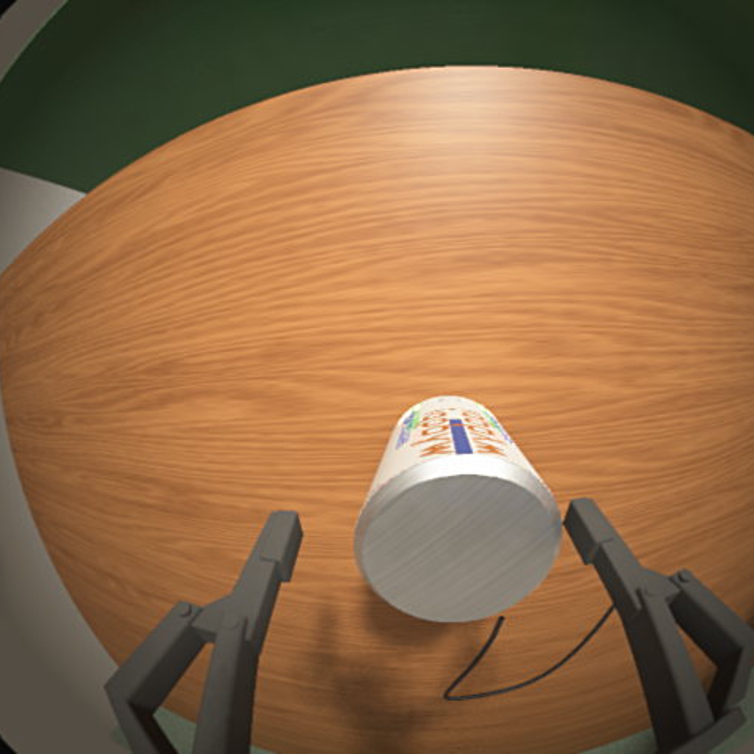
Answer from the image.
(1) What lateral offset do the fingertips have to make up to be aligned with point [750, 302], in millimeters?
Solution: The left-right offset of point [750, 302] with respect to the end effector is 292 millimeters right.
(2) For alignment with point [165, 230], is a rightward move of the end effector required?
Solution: nope
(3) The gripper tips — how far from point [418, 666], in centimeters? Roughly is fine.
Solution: From the fingertips, the distance to point [418, 666] comes to 26 centimeters.
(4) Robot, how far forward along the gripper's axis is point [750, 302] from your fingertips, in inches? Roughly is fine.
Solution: Looking down the gripper's axis, the fingertips are behind point [750, 302] by 4 inches.
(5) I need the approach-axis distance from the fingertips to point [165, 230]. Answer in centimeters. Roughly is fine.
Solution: The gripper's remaining advance to be level with point [165, 230] is 16 centimeters.
